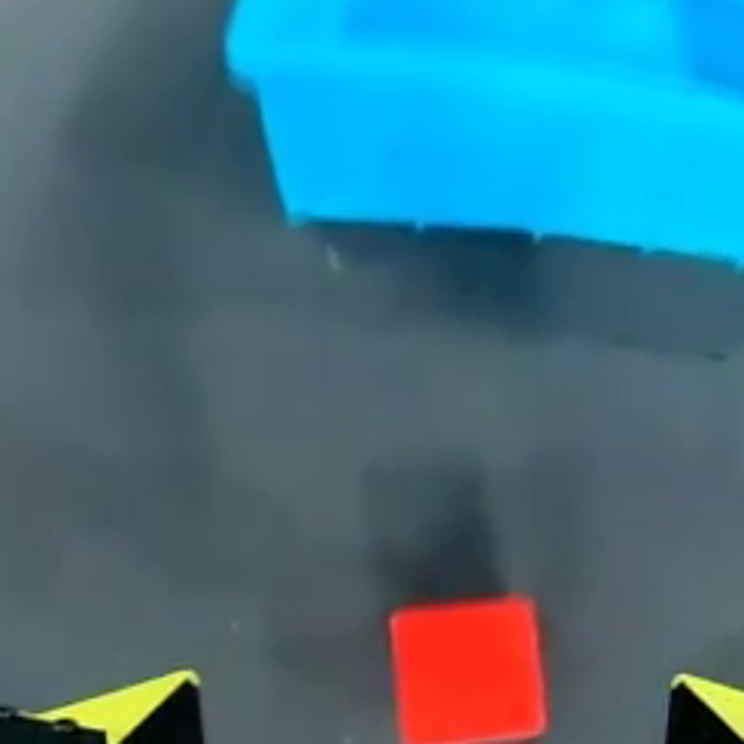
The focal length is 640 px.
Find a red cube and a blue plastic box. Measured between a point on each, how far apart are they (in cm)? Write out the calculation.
Red cube: at (463, 654), depth ~ 12.7 cm
Blue plastic box: at (517, 22), depth ~ 20.1 cm
Gap across the image ~ 20.4 cm
Depth gap = 20.1 - 12.7 = 7.4 cm
Distance = sqrt(gap across the image**2 + depth gap**2) = sqrt(20.4**2 + 7.4**2) = 21.7 cm
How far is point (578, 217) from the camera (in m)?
0.17
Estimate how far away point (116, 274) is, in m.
0.17
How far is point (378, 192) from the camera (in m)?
0.16
